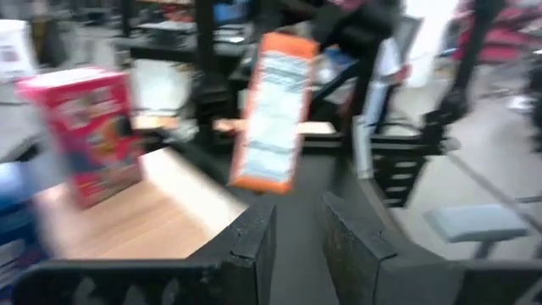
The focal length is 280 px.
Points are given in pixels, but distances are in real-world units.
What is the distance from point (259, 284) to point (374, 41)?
28.4cm

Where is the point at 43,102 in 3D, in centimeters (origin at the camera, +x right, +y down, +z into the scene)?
(-17.9, -4.1, 21.1)

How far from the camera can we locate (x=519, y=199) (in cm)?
209.2

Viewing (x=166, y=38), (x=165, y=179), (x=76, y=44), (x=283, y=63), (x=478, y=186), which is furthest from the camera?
(x=76, y=44)

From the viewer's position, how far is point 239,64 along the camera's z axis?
994 mm

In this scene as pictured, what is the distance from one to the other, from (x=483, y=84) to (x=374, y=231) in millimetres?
5665

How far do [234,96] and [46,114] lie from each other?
0.794 metres

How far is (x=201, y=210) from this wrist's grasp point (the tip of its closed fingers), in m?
0.192

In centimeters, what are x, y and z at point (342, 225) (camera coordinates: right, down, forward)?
(2.0, 2.0, 7.8)

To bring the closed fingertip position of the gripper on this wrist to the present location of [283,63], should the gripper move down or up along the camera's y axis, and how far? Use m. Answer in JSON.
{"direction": "up", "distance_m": 0.091}

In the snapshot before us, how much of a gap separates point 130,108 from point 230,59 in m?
0.759

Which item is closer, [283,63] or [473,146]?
[283,63]

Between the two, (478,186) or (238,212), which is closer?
(238,212)

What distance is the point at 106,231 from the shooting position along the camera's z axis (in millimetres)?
246

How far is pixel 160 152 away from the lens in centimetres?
35.9

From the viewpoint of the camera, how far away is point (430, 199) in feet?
6.564

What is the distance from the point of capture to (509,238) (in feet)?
2.047

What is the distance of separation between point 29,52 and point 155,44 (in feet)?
9.710

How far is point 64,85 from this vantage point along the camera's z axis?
0.722ft

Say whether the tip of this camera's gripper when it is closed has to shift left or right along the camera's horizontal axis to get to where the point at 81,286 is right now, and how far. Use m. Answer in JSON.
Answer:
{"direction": "left", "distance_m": 0.036}

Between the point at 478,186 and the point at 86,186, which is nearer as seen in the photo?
the point at 86,186

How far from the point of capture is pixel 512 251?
1.562 m

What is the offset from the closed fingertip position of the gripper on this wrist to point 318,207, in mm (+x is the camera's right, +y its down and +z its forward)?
(74, 81, 411)

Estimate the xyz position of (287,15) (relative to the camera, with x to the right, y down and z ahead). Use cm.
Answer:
(1.4, -13.7, 26.8)

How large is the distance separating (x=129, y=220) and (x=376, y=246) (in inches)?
10.10

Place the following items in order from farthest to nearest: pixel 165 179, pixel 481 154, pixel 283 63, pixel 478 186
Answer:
pixel 481 154
pixel 478 186
pixel 165 179
pixel 283 63

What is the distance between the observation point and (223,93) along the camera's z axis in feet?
1.950
